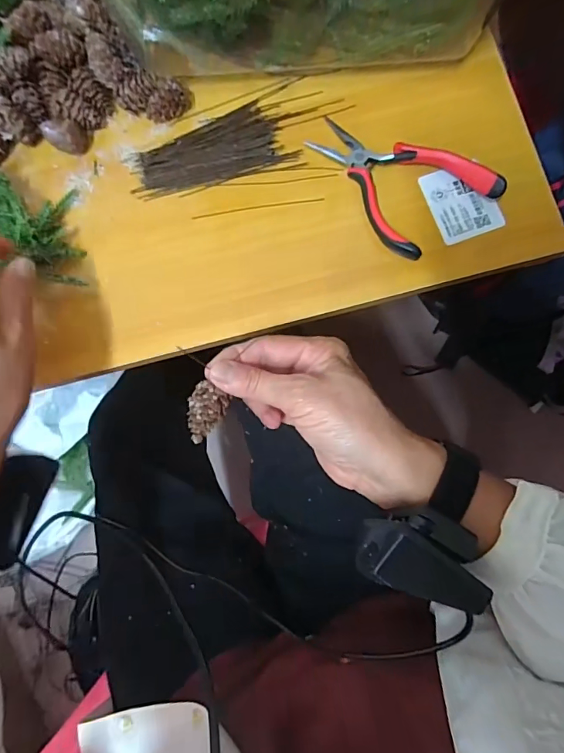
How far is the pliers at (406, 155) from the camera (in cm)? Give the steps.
Opposite edges: (323, 145), (413, 261)
Real size across the line of sight ≈ 11.0 cm
Size in the image = √((413 - 323)² + (261 - 145)²) = 147 px
Focal length ≈ 450 px
Distance from the camera = focal length × real size / size in the image = 450 × 11.0 / 147 = 33.7 cm
